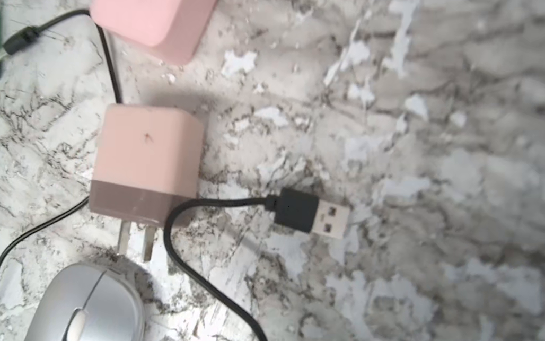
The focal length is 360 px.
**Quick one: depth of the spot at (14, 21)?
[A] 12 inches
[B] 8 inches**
[B]

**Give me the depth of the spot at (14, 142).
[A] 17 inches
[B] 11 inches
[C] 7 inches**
[C]

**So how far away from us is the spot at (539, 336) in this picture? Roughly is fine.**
5 inches

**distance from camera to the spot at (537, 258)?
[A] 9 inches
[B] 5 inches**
[B]

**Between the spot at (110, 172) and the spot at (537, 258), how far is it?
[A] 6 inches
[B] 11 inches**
[A]

